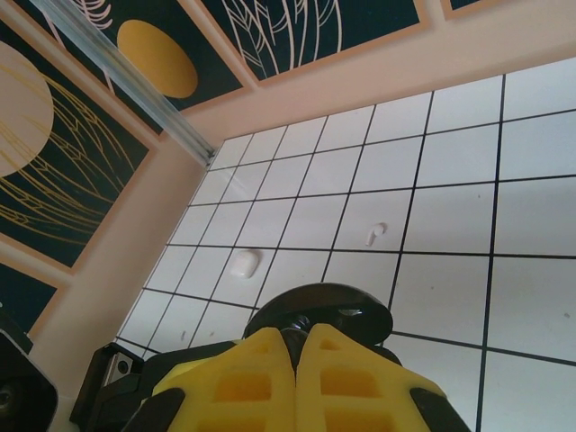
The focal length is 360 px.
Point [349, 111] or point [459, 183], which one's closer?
point [459, 183]
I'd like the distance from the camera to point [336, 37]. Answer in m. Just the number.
0.561
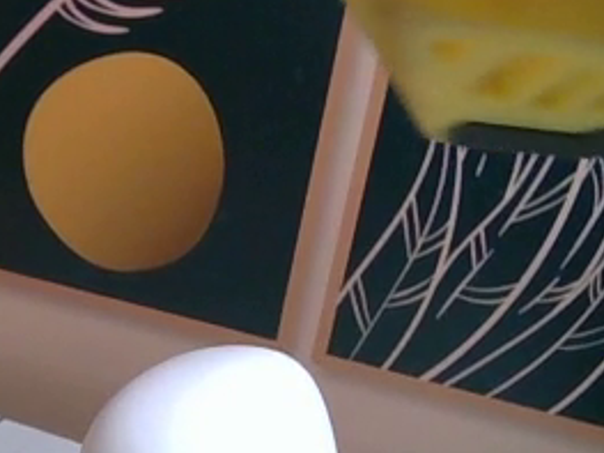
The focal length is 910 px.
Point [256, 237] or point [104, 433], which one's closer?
point [104, 433]
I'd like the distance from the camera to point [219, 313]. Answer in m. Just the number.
0.751
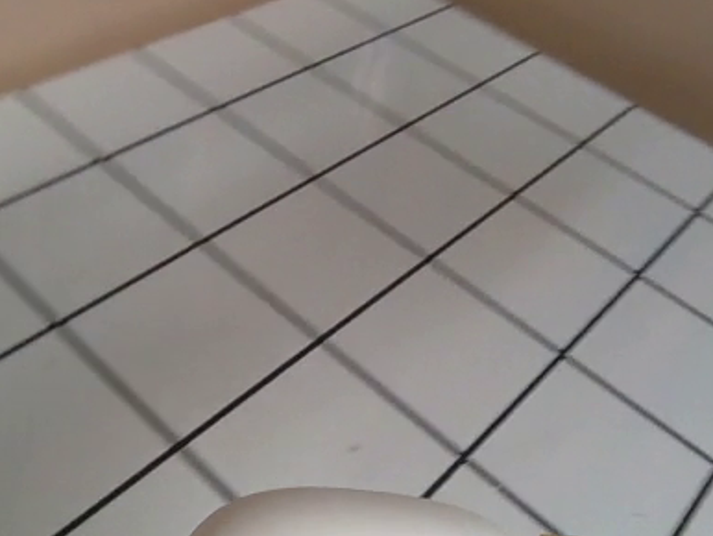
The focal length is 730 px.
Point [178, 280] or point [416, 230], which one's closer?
point [178, 280]
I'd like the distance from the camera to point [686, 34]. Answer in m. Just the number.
0.648
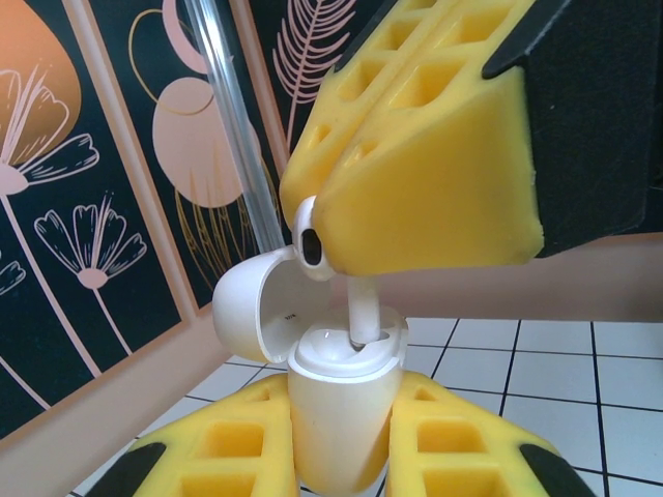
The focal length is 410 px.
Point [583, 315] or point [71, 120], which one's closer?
point [71, 120]
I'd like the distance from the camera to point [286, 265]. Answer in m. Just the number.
0.088
